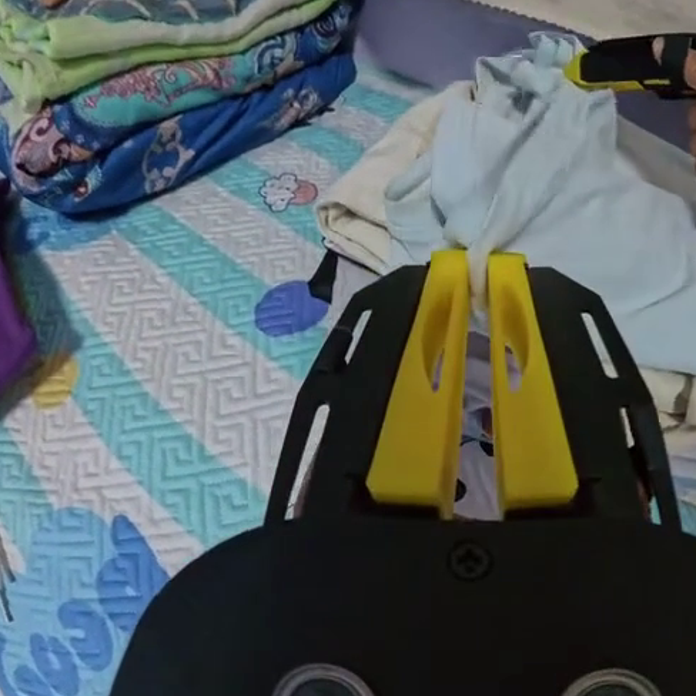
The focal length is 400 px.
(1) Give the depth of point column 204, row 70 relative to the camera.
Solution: ~16.4 inches
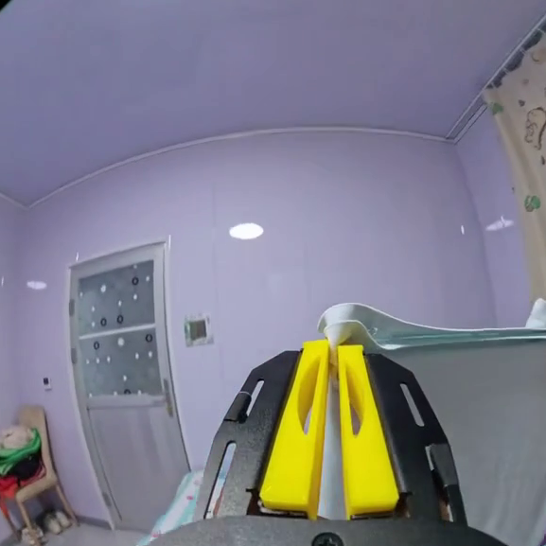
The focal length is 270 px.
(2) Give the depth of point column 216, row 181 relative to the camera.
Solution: ~71.3 inches
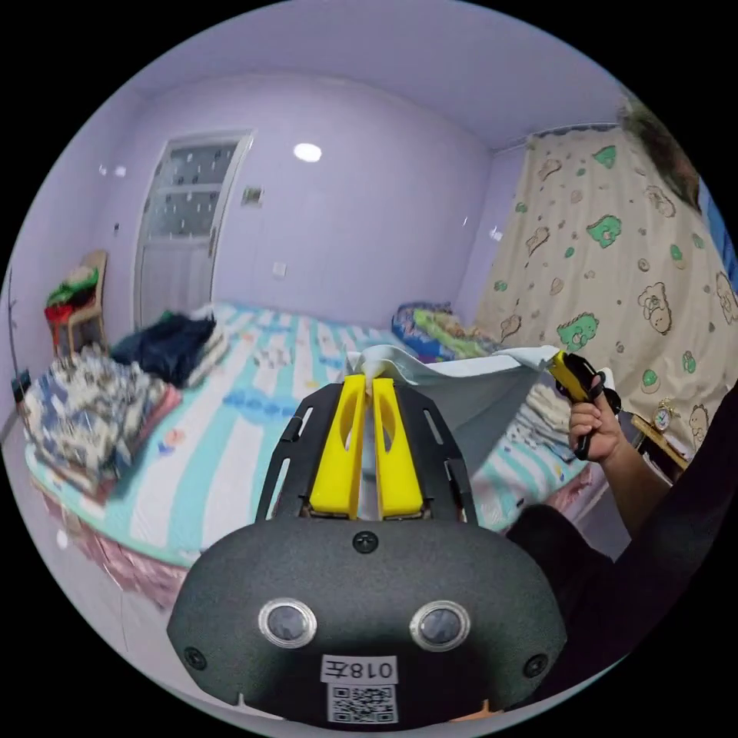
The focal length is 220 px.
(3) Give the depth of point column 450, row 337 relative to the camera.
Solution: ~52.1 inches
